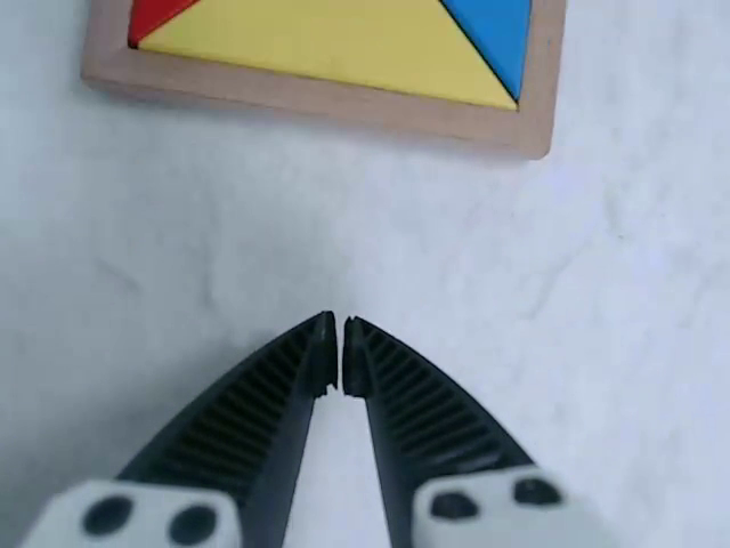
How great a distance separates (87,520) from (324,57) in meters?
0.115

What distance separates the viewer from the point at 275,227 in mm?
143

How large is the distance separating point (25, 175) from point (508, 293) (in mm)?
136

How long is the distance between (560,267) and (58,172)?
5.58 inches

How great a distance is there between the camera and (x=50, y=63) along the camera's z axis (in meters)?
0.141

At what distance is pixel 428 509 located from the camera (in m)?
0.075

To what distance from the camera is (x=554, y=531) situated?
0.072 m

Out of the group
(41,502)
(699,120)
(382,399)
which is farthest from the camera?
(699,120)

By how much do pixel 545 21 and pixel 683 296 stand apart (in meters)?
0.089

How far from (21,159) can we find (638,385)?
183mm

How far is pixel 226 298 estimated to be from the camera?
0.462 feet

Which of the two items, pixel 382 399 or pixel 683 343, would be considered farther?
pixel 683 343

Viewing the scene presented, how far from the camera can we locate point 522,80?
144mm

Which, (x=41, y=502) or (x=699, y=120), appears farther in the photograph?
(x=699, y=120)

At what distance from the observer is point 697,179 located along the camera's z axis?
153mm

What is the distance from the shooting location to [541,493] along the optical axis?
7.9 cm

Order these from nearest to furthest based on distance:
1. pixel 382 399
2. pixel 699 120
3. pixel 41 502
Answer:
pixel 382 399
pixel 41 502
pixel 699 120

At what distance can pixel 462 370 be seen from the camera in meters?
0.145

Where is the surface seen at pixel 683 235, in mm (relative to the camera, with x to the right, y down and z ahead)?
(91, -11, 153)

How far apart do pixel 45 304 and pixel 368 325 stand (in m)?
0.086

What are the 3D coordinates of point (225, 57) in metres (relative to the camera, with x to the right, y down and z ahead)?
(-0.040, -0.057, 0.136)

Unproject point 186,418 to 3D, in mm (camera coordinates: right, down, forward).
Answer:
(-35, 27, 97)
